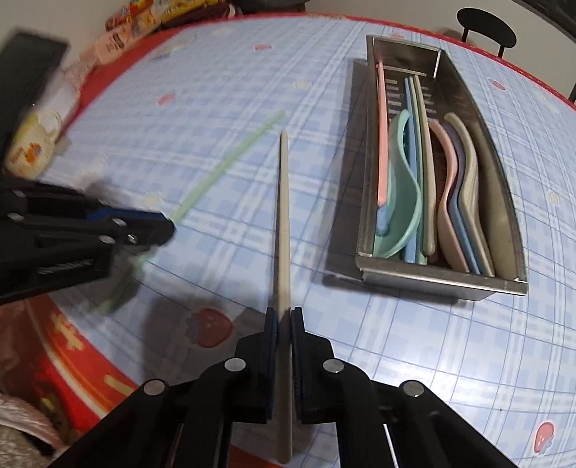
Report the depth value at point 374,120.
15.1 cm
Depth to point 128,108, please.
29.1 cm
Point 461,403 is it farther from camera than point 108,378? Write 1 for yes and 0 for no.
0
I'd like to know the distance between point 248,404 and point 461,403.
12.6 cm
